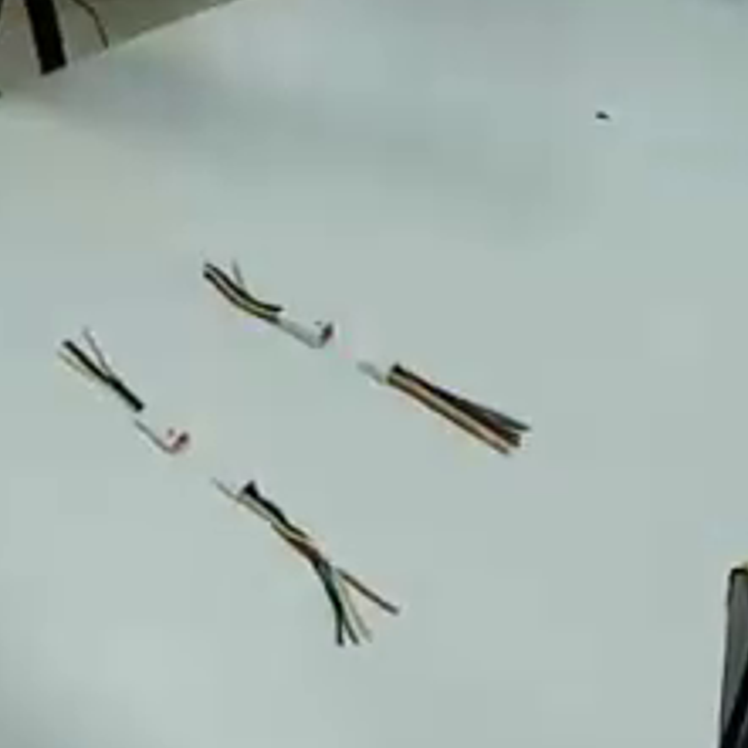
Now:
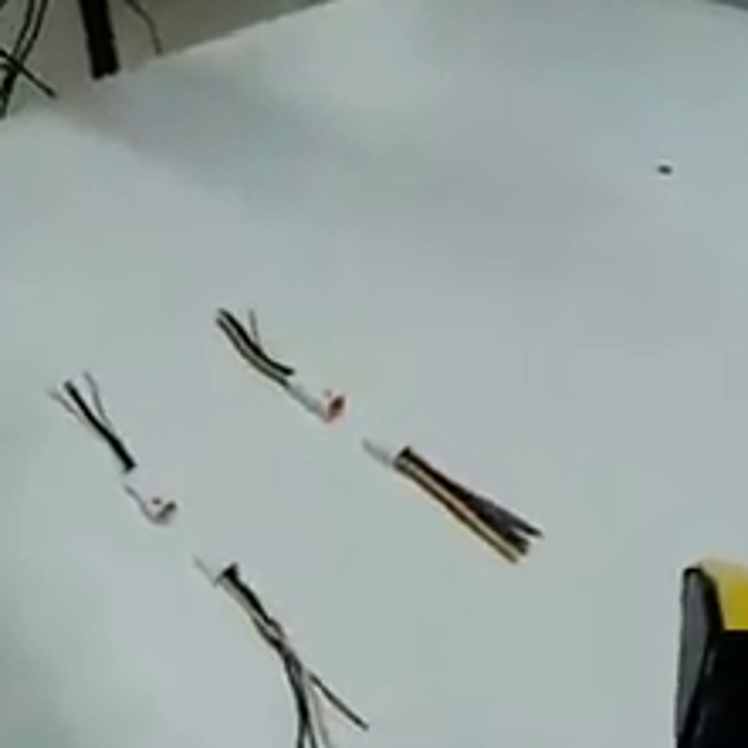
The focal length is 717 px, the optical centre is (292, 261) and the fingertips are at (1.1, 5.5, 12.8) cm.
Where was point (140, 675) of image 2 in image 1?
[175, 590]
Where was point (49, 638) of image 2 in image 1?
[80, 569]
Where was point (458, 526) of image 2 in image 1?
[452, 428]
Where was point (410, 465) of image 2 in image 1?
[402, 379]
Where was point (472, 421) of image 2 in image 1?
[460, 336]
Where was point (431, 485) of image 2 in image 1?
[423, 395]
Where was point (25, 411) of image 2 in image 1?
[30, 370]
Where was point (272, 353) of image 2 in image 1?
[258, 295]
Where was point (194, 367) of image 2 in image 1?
[187, 315]
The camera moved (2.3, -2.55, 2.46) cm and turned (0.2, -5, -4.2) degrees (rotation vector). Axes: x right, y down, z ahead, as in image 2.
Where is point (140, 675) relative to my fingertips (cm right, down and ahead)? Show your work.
Same point in image 1: (175, 590)
Lens distortion: too large to triangulate
Depth by eye ≈ 21.3 cm
Right of the camera ≈ -5.2 cm
Down from the camera ≈ 14.3 cm
From the fingertips = (right, down, depth) - fingertips = (-5.2, 14.3, 21.3) - (1.1, 5.5, 12.8) = (-6.3, 8.8, 8.5) cm
Between the fingers? no
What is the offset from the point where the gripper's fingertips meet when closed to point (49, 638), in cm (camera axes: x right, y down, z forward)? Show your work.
Same point in image 1: (80, 569)
Lens distortion: too large to triangulate
Depth by eye ≈ 22.4 cm
Right of the camera ≈ -8.9 cm
Down from the camera ≈ 13.7 cm
From the fingertips = (right, down, depth) - fingertips = (-8.9, 13.7, 22.4) - (1.1, 5.5, 12.8) = (-10.0, 8.2, 9.6) cm
Between the fingers? no
